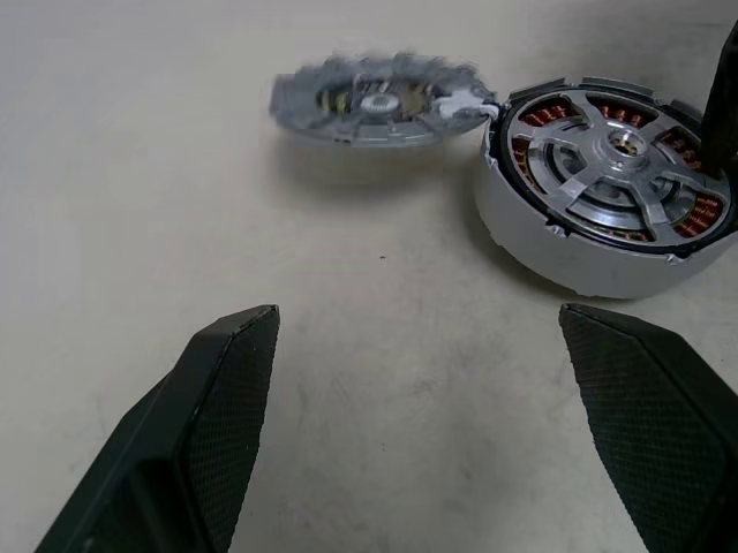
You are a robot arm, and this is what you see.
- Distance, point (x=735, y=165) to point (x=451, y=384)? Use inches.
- around 4.9 inches
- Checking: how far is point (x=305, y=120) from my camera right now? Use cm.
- around 17.4 centimetres
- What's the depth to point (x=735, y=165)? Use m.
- around 0.155 metres
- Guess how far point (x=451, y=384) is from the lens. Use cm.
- around 15.4 centimetres
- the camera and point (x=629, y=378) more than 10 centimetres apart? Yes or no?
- no
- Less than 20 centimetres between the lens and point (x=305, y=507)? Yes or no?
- yes
